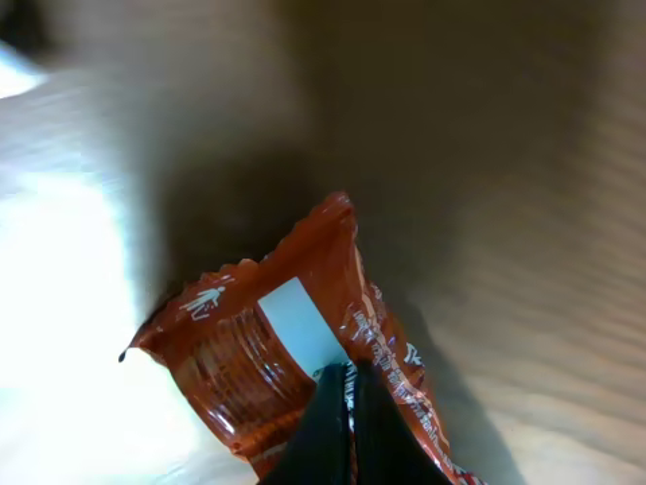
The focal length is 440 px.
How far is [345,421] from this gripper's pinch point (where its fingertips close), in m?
0.03

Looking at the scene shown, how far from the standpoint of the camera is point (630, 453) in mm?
144

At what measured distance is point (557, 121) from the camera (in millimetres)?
100

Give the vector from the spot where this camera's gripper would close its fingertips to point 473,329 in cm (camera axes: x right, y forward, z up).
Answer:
(3.7, 1.9, 1.2)

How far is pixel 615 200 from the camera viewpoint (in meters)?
0.11

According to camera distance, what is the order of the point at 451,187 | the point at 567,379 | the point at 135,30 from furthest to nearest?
the point at 567,379
the point at 451,187
the point at 135,30

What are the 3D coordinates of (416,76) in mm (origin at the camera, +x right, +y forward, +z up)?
(20, 90, 35)

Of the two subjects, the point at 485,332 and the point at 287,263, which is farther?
the point at 485,332

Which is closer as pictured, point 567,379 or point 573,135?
point 573,135

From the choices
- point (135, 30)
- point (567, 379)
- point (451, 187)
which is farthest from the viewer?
point (567, 379)

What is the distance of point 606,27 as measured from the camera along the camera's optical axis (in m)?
0.09

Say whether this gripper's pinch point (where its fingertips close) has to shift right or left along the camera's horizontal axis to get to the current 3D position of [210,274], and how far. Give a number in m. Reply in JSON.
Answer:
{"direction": "left", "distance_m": 0.025}

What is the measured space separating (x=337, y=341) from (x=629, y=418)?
4.53 inches

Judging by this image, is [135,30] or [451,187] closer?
[135,30]

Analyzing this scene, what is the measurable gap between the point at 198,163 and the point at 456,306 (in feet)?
0.23

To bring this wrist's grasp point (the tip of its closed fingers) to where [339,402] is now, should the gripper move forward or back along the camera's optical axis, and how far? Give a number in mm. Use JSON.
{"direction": "back", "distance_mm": 20}

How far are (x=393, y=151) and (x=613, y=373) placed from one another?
101mm

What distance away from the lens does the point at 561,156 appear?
10.3cm

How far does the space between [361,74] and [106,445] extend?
102 millimetres

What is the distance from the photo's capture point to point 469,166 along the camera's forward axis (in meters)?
0.10

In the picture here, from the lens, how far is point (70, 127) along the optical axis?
0.265ft

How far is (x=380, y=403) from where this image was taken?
0.07 metres

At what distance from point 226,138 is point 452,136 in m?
0.05

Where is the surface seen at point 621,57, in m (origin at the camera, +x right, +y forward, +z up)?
(0.069, 0.097, 0.043)

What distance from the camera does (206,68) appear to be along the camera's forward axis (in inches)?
3.23

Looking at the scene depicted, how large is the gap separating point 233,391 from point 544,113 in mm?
92

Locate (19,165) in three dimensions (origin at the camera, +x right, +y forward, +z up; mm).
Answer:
(-56, 81, 14)
